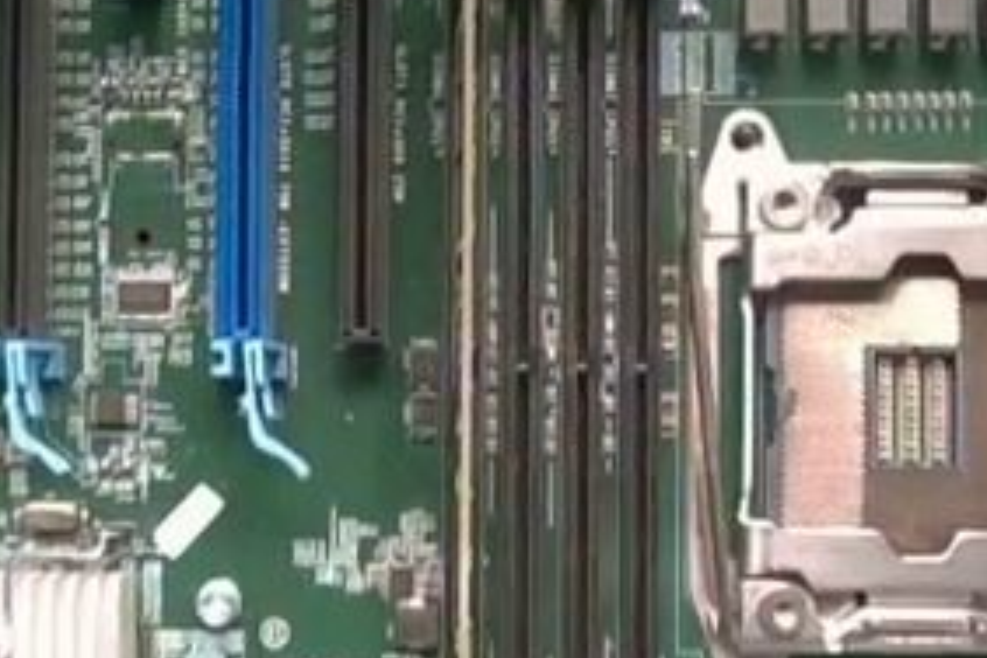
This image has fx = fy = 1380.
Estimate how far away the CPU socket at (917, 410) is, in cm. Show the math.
Physical size ≈ 8.5 cm
Opposite edges: (917, 162), (917, 656)
Size in pixels = 656 - 162 = 494 px
Depth = focal length · physical size / size in pixels = 1380 · 8.5 / 494 = 23.7 cm
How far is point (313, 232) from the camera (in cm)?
25.0
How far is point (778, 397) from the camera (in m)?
0.241
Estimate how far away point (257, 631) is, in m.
0.249
